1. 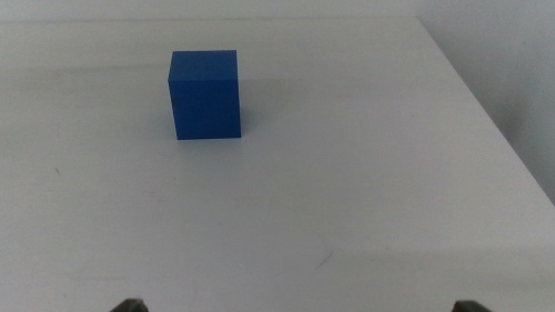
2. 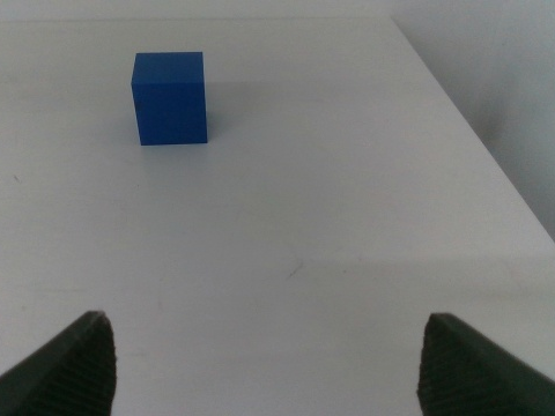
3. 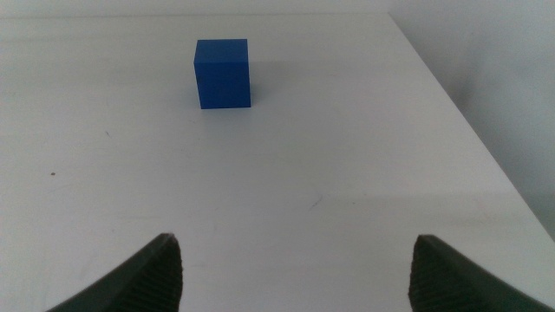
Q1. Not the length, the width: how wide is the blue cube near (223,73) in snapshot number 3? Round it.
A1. roughly 2 in

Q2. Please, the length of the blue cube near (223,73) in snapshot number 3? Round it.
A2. roughly 3 in

